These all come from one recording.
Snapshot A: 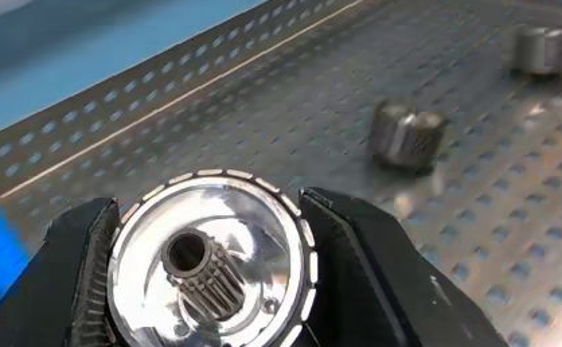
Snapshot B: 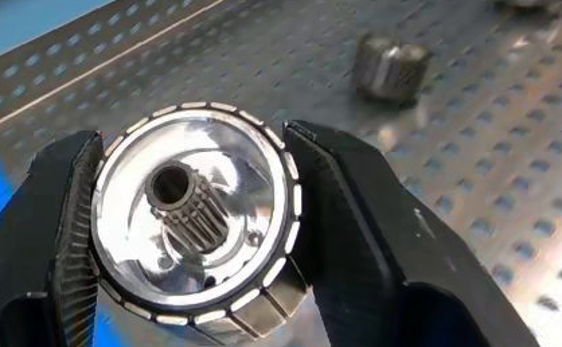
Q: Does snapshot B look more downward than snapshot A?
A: yes
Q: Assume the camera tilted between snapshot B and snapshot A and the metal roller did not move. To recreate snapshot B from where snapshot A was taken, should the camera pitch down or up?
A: down
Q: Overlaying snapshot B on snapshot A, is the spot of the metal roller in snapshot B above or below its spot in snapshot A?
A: above
